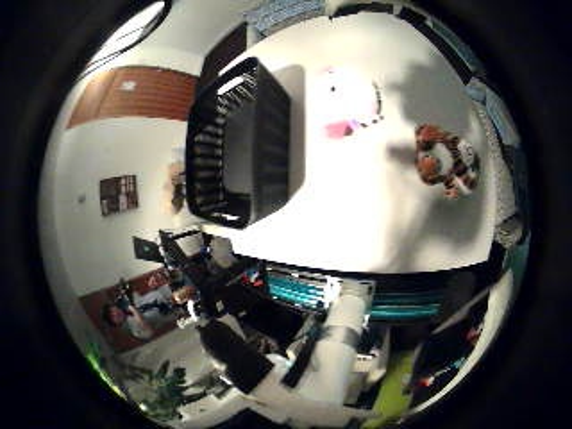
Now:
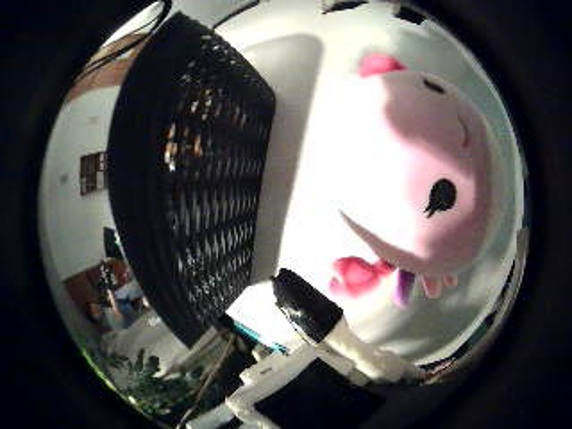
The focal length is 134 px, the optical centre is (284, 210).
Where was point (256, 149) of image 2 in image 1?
[286, 114]
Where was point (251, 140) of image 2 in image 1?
[284, 109]
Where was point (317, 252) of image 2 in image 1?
[324, 151]
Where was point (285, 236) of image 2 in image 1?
[306, 151]
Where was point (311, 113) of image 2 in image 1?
[306, 98]
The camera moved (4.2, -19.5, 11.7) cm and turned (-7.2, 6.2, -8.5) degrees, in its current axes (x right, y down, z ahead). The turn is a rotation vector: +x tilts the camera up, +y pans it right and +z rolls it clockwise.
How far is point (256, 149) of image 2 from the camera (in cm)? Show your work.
In image 1: (286, 114)
Lens distortion: too large to triangulate
Depth ≈ 12.8 cm
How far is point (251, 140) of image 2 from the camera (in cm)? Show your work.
In image 1: (284, 109)
Lens distortion: too large to triangulate
Depth ≈ 11.6 cm
